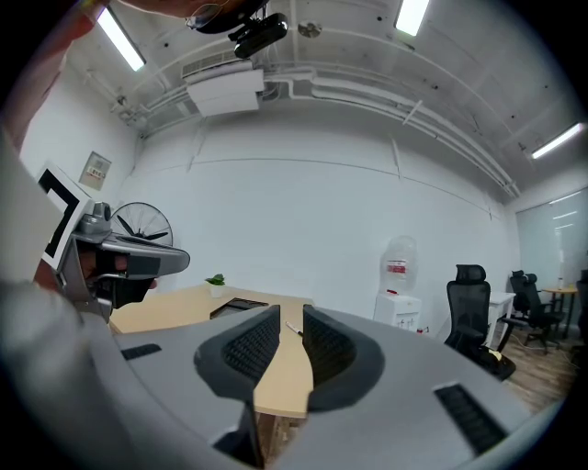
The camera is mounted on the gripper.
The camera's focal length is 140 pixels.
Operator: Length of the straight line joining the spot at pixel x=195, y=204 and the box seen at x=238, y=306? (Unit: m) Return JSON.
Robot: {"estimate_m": 1.30}
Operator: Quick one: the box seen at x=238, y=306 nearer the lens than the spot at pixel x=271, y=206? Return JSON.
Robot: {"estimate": true}
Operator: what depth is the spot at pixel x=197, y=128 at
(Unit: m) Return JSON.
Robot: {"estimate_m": 1.53}
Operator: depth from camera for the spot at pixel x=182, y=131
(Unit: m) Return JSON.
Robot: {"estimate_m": 1.55}
